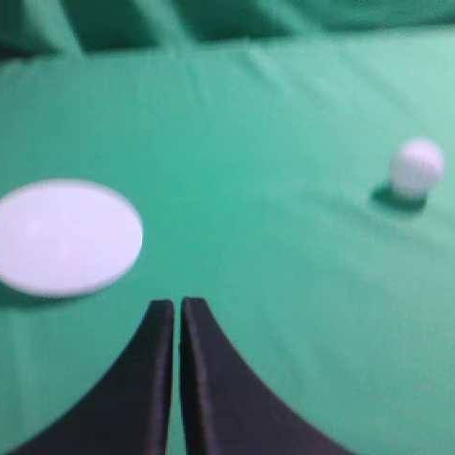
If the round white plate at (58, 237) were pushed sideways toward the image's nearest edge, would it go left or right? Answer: Left.
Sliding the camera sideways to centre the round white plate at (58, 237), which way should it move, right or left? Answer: Left.
